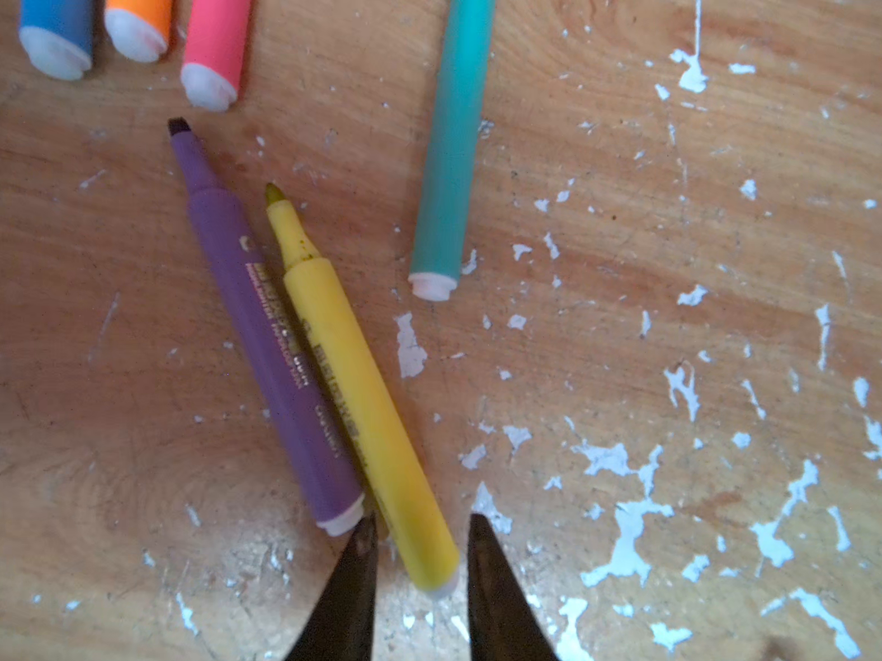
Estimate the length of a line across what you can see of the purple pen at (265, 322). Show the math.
Actual size ≈ 1.4 cm
Endpoints: (239, 334), (286, 314)
Apparent size = √((286 − 239)² + (334 − 314)²) = 51 px
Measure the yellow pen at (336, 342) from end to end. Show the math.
Actual size ≈ 12.5 cm
Endpoints: (267, 185), (447, 594)
Apparent size = √((447 − 267)² + (594 − 185)²) = 447 px
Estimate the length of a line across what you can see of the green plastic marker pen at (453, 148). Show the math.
Actual size ≈ 1.5 cm
Endpoints: (429, 145), (475, 152)
Apparent size = √((475 − 429)² + (152 − 145)²) = 47 px
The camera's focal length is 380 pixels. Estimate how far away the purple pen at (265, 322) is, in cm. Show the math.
Depth = focal length × actual size ÷ apparent size = 380 × 1.4 ÷ 51 = 10.4 cm
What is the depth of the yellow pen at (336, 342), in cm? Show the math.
Depth = focal length × actual size ÷ apparent size = 380 × 12.5 ÷ 447 = 10.6 cm
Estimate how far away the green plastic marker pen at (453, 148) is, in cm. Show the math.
Depth = focal length × actual size ÷ apparent size = 380 × 1.5 ÷ 47 = 12.1 cm
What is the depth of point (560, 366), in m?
0.13
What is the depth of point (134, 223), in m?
0.12
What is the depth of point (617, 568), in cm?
12.5
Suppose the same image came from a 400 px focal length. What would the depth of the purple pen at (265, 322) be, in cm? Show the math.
Depth = focal length × actual size ÷ apparent size = 400 × 1.4 ÷ 51 = 11.0 cm
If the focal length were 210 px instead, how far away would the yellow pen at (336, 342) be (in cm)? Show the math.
Depth = focal length × actual size ÷ apparent size = 210 × 12.5 ÷ 447 = 5.9 cm
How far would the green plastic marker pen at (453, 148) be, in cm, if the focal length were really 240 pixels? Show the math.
Depth = focal length × actual size ÷ apparent size = 240 × 1.5 ÷ 47 = 7.7 cm
